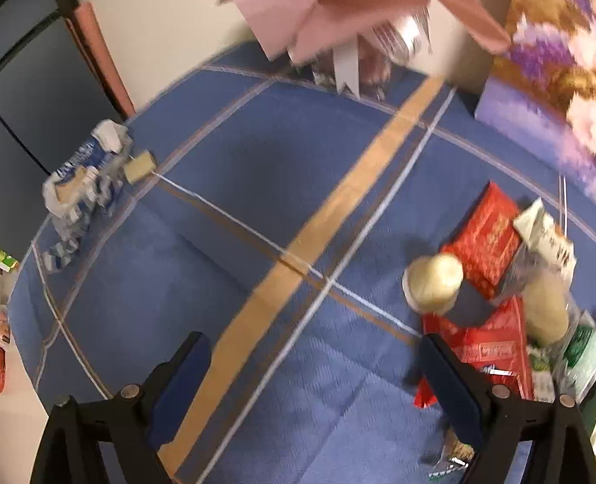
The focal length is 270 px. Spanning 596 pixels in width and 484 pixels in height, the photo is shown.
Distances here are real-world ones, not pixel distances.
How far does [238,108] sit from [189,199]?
0.153 metres

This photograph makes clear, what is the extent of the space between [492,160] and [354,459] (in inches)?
12.90

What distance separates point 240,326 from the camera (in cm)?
19.3

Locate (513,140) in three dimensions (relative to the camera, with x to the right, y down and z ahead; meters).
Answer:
(0.283, -0.143, 0.255)

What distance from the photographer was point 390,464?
0.131 meters

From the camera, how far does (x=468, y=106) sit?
0.293 metres

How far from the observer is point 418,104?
11.67 inches

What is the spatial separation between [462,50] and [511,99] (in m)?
0.119

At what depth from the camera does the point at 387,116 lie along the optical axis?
0.287 m

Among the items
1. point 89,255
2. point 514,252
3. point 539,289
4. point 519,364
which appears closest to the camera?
point 519,364

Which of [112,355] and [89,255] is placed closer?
[112,355]

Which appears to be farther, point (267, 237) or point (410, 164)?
point (410, 164)

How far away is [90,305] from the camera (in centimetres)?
21.6

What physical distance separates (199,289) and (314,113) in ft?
0.775

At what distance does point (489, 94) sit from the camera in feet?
0.793

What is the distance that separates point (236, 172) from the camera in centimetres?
26.5

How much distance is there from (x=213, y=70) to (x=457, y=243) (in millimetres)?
476

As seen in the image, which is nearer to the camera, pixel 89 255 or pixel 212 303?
pixel 212 303

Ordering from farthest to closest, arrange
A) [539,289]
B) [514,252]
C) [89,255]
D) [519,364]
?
[89,255], [514,252], [539,289], [519,364]

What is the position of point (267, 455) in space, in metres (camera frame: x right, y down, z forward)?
(-0.024, 0.149, 0.145)

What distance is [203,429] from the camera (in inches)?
6.19

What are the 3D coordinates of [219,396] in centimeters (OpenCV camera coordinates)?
(-6.0, 11.3, 16.9)

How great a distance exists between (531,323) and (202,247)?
27.8 centimetres
